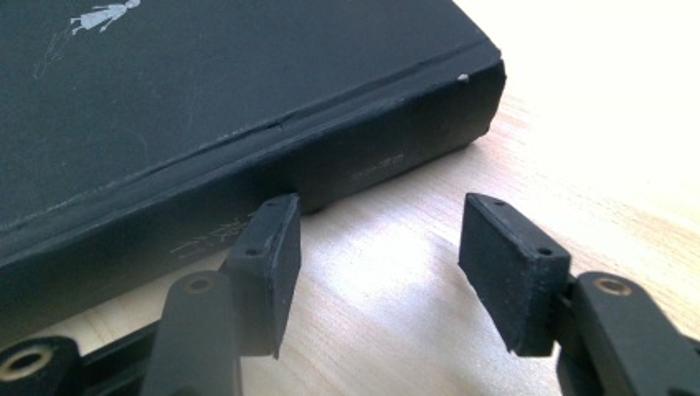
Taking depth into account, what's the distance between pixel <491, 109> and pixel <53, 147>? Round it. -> My estimate is 12 cm.
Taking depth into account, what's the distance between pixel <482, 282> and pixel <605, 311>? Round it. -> My estimate is 3 cm.
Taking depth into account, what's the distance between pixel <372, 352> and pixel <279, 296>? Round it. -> My estimate is 5 cm.
